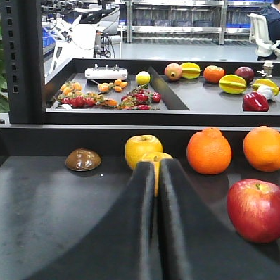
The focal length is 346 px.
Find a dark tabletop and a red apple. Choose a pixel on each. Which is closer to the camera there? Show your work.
Dark tabletop: at (25, 217), depth ≈ 58.0 cm
Red apple: at (258, 209), depth ≈ 51.4 cm
Depths: 51.4 < 58.0
Closer to the camera: red apple
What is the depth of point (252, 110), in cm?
109.2
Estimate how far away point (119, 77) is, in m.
1.43
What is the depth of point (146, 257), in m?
0.07
